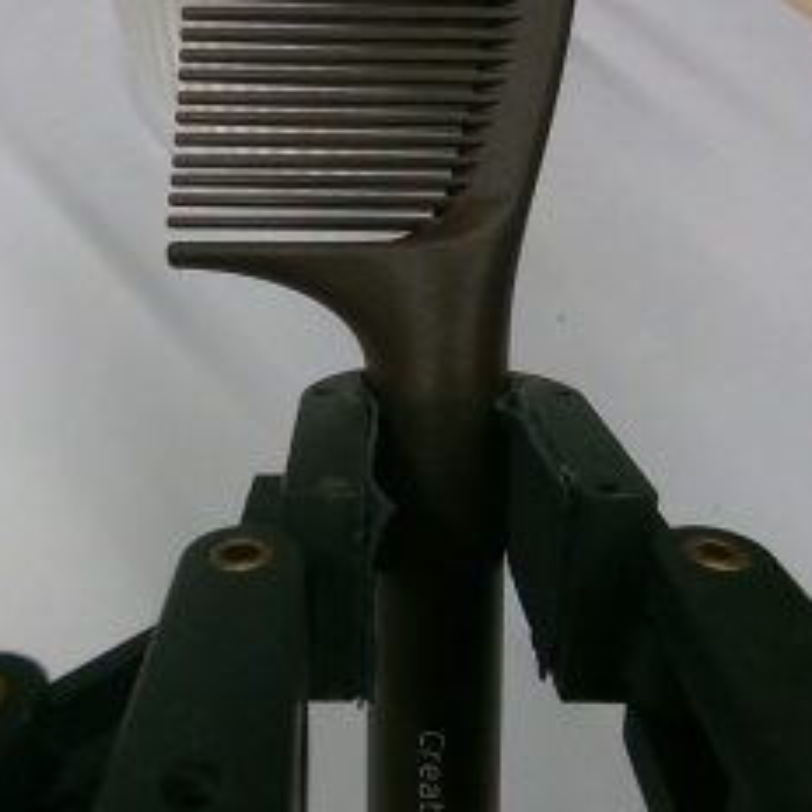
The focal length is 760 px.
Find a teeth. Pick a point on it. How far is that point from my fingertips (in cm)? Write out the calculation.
Where the fingertips would meet: at (433, 435), depth ≈ 11.2 cm
Teeth: at (341, 64), depth ≈ 7.9 cm
Ahead = object depth - fingertip depth = 7.9 - 11.2 = -3.3 cm
Right of the fingertips ≈ -1.2 cm
Down from the fingertips ≈ -4.0 cm
Distance = sqrt(ahead^2 + right^2 + down^2) = sqrt((-3.3)^2 + (-1.2)^2 + (-4.0)^2) = 5.3 cm
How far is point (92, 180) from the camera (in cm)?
22.1
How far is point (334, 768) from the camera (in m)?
0.165
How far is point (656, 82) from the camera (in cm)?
25.4
